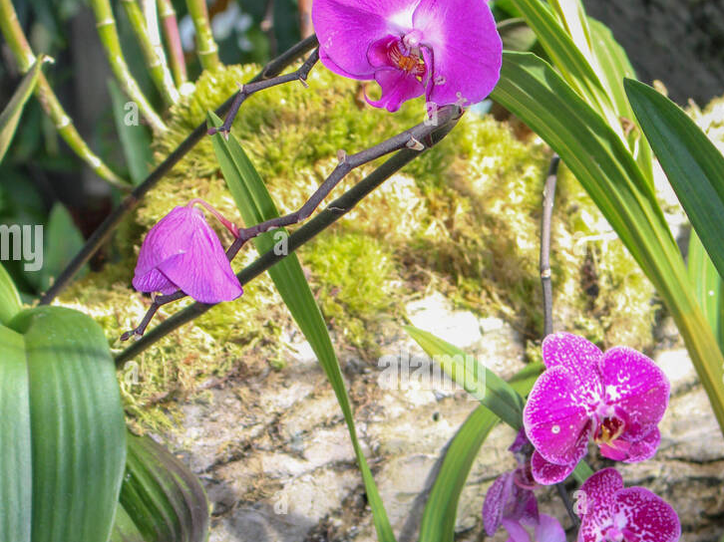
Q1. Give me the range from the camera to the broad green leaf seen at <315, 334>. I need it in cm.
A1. 52.8 cm

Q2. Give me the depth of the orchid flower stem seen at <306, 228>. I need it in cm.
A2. 47.3 cm

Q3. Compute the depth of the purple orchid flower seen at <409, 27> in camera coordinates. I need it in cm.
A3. 46.6 cm

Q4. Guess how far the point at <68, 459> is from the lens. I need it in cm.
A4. 44.5 cm

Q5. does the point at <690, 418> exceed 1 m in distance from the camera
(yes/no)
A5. No

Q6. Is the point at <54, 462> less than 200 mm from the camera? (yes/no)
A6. No

